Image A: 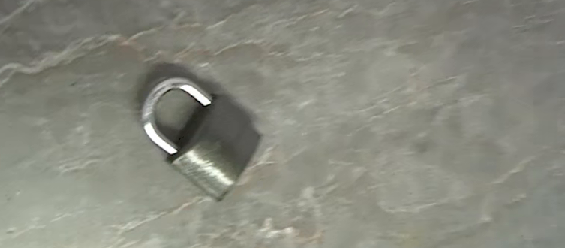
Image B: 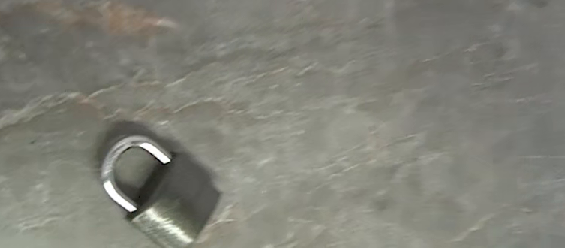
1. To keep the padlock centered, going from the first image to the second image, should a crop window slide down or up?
Down.
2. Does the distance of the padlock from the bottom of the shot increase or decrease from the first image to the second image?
Decrease.
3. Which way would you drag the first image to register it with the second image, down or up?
Down.
